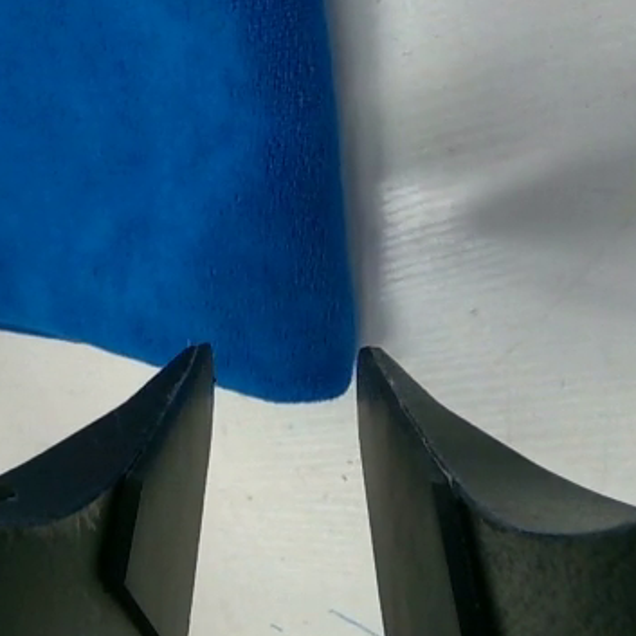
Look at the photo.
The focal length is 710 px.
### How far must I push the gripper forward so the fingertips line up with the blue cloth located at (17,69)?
Roughly 8.2 centimetres ahead of the tips.

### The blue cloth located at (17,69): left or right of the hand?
Left for the blue cloth located at (17,69).

